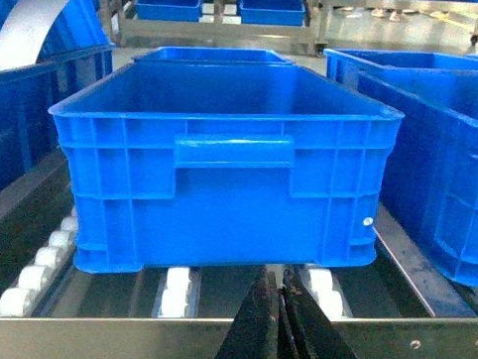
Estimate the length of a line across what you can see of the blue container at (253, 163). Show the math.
True size ≈ 29.0 cm
Endpoints: (70, 169), (384, 160)
Apparent size = √((384 − 70)² + (169 − 160)²) = 314 px
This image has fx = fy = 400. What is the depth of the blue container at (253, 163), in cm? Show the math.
Distance = focal length × true size / apparent size = 400 × 29.0 / 314 = 36.9 cm
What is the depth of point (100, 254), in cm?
39.1
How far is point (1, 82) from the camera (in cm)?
53.6
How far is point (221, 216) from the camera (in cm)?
38.7
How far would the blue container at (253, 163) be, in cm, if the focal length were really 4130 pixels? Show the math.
Distance = focal length × true size / apparent size = 4130 × 29.0 / 314 = 381.4 cm
